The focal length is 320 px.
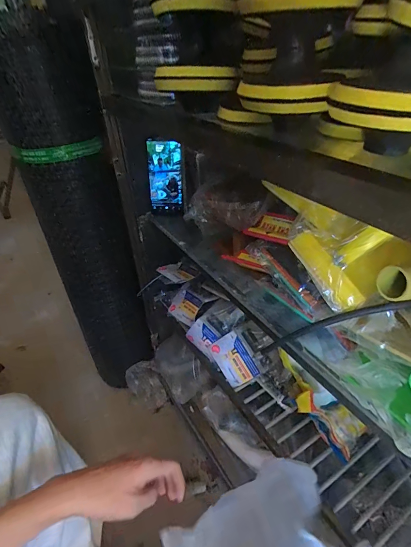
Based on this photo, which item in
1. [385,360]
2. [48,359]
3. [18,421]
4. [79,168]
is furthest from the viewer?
[48,359]

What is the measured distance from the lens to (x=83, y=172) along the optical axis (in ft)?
2.38

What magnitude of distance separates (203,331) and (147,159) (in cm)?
38.9

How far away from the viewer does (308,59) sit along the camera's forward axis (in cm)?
27.9

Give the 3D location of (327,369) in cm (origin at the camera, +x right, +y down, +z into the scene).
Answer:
(14.0, 11.1, 36.4)

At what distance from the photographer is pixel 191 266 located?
790mm

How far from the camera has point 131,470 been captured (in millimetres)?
390

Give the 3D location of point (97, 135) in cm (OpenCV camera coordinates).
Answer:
(-22.3, -28.6, 65.3)

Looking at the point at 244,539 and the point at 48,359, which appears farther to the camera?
the point at 48,359

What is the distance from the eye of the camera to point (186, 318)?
0.76m

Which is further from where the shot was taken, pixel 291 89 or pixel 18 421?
pixel 18 421

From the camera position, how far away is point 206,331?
67.6 cm

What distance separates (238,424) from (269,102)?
646mm

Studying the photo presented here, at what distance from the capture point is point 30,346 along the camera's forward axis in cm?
141.7

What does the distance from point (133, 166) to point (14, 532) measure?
0.60 metres

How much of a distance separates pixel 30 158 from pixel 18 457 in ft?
1.85

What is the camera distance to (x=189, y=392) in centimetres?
84.3

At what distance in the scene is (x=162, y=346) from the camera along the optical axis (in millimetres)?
953

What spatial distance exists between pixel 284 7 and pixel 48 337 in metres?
1.50

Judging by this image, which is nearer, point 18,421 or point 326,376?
point 326,376

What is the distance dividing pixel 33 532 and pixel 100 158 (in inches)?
26.07

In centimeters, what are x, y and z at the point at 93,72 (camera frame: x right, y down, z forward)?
(-19.8, -35.5, 55.9)

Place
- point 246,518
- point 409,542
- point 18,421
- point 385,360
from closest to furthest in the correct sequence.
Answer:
1. point 385,360
2. point 246,518
3. point 18,421
4. point 409,542
